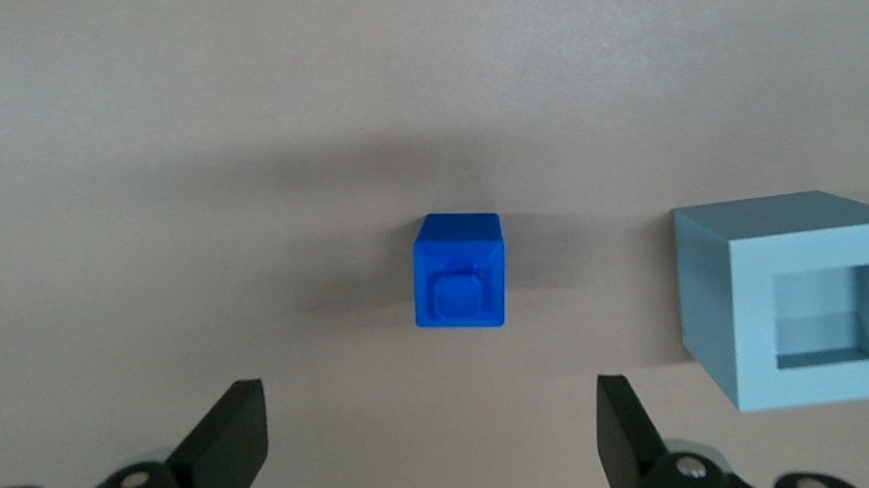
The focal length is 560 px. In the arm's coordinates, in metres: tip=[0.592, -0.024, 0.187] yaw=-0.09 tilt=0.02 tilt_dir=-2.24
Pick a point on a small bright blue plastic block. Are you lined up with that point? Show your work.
Small bright blue plastic block: pixel (459, 246)
Where the gripper would land: (456, 250)
Gap right in the image ≈ 0.002 m
Gap up in the image ≈ 0.002 m
Image right, in the arm's axes = (cos(yaw), sin(yaw)) = (cos(-0.09), sin(-0.09)) = (0.996, -0.090)
Image up, in the arm's axes = (-sin(yaw), cos(yaw)) = (0.090, 0.996)
Move = gap right × image right + gap up × image up = 0.002 × (0.996, -0.090) + 0.002 × (0.090, 0.996) = (0.002, 0.002) m
Target = tip + move = (0.592, -0.024) + (0.002, 0.002) = (0.594, -0.022) m
Length of the move = √(0.002² + 0.002²) = 0.003 m
Lined up (within 0.02 m)? 0.003 < 0.02, so yes
